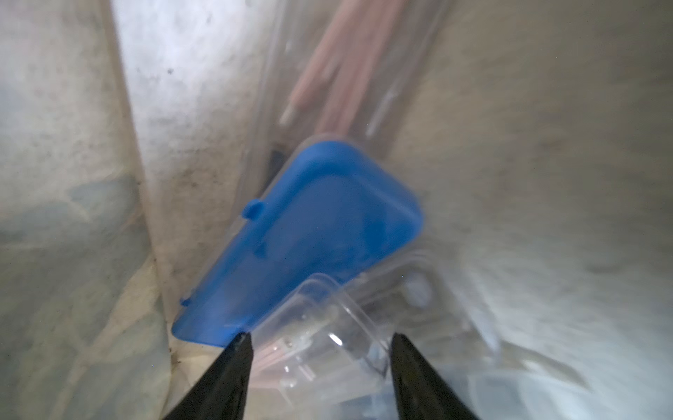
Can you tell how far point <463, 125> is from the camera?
7.8 centimeters

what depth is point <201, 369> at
17.7 centimeters

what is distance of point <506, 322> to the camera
8.9 centimeters

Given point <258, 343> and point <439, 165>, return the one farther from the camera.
point <258, 343>

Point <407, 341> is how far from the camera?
8.5 centimeters

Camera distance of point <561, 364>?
8.2 centimeters

